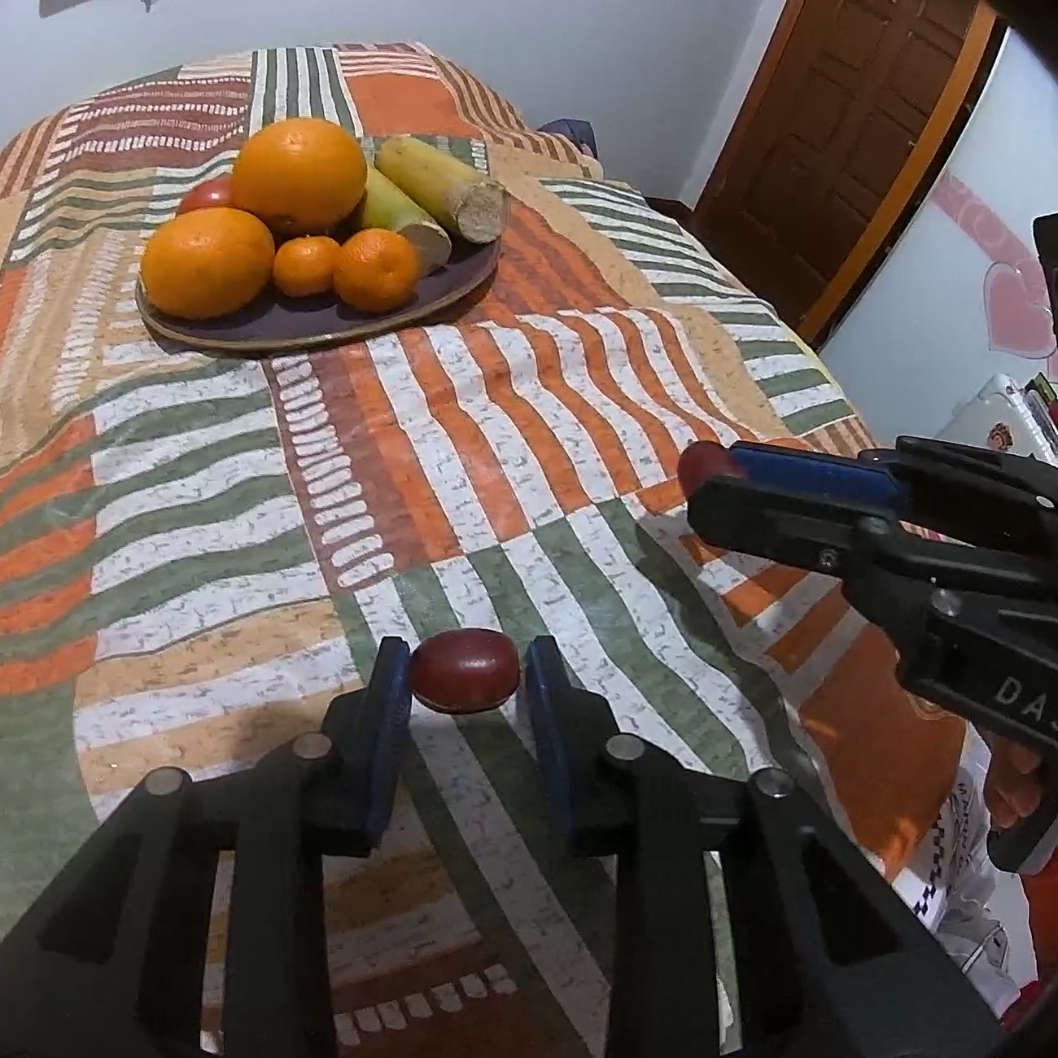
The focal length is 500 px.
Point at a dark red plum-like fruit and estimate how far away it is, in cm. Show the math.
Pixel: (465, 671)
Endpoints: (461, 628), (467, 714)
Size in the image = sqrt((467 - 461)**2 + (714 - 628)**2) = 86 px
Actual size ~ 2.1 cm
Distance = focal length * actual size / size in the image = 500 * 2.1 / 86 = 12.2 cm
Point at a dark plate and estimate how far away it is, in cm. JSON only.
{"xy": [307, 325], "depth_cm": 19.4}
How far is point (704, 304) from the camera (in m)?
0.26
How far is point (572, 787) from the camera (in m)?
0.07
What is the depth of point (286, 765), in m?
0.07
